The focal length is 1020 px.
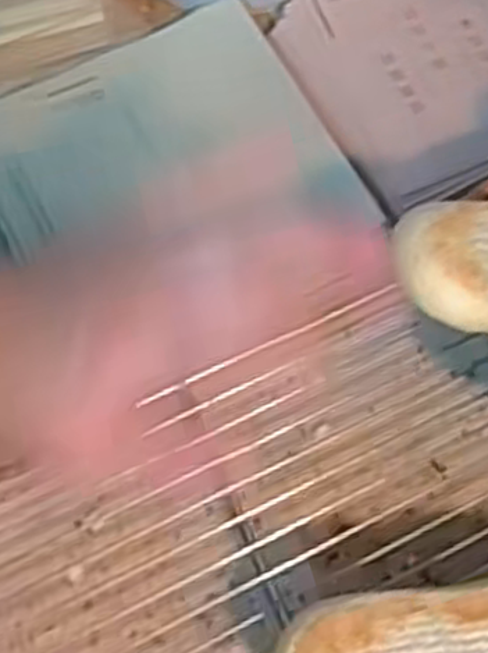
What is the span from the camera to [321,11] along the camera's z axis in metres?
0.62

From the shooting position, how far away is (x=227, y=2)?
0.61m

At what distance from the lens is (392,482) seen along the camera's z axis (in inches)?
20.76

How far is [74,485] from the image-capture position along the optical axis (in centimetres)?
52.5

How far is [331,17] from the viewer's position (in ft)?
2.02

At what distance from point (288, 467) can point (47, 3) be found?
283 mm

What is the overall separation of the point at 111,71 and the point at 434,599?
36.5 cm

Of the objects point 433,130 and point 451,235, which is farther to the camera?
point 433,130

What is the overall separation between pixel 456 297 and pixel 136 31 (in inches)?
12.29

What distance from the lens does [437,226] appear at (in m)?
0.42

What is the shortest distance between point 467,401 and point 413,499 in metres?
0.06

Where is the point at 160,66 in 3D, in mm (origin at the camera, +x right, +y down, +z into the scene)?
(-51, -160, 623)

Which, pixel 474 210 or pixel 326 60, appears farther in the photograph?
pixel 326 60

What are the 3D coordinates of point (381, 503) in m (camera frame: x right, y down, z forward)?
(0.071, 0.090, 0.525)

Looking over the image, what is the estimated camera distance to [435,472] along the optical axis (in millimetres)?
525

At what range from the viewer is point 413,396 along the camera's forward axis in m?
0.54

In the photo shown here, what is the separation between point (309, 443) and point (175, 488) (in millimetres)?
71

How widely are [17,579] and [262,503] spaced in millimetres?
123

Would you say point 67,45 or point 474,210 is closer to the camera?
point 474,210

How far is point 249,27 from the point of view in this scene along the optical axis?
24.33 inches

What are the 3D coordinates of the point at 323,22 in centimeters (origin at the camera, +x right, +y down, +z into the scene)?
(4.9, -18.8, 61.6)
